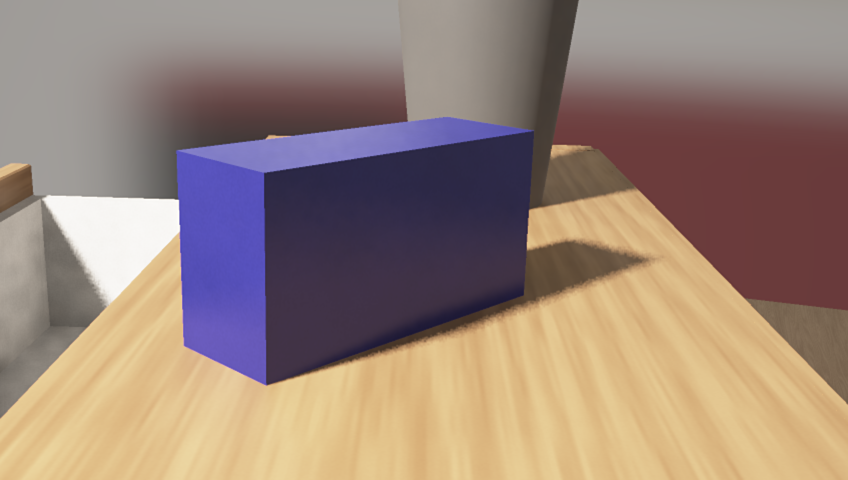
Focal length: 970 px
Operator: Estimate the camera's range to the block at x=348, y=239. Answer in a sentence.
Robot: The block at x=348, y=239 sits 9.6 in from the camera.
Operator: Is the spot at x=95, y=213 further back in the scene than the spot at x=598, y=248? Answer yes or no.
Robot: Yes
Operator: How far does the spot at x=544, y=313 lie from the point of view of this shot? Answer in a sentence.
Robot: The camera depth at the spot at x=544, y=313 is 11.4 in.
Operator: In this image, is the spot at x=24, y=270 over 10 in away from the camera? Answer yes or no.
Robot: Yes
